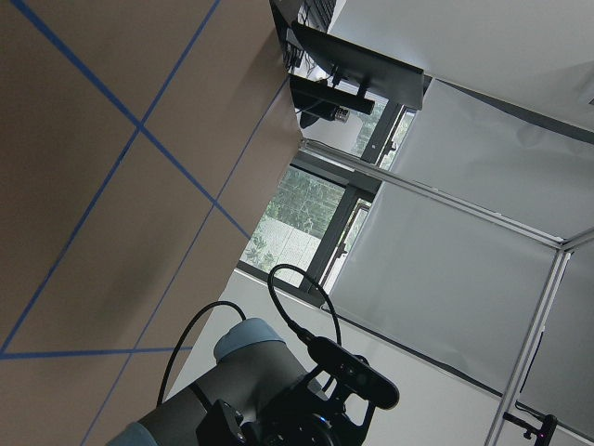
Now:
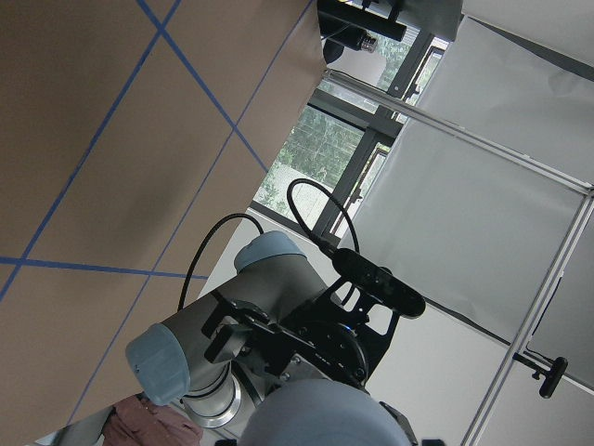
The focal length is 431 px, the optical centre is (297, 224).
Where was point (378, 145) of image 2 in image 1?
[359, 201]
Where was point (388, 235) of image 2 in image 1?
[374, 289]
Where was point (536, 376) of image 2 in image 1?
[528, 436]
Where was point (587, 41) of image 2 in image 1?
[548, 97]
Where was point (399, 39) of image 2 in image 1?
[368, 112]
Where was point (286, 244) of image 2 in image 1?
[264, 331]
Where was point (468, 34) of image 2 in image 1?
[437, 94]
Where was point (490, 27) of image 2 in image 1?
[457, 87]
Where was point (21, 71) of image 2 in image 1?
[4, 180]
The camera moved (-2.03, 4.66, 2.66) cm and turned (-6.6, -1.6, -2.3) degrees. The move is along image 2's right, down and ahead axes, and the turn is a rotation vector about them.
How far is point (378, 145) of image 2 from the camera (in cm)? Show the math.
Match in image 1: (359, 201)
Lens distortion: small
With the camera's turn undone = (359, 201) rotated by (6.6, 1.6, 2.3) degrees = (374, 153)
Disparity in y = 153 - 145 = 8 px, too small to triangulate
Estimated depth ≈ 282.6 cm
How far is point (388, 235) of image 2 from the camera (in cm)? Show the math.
Match in image 1: (374, 289)
Lens distortion: small
With the camera's turn undone = (374, 289) rotated by (6.6, 1.6, 2.3) degrees = (384, 242)
Disparity in y = 242 - 235 = 7 px, too small to triangulate
Estimated depth ≈ 258.1 cm
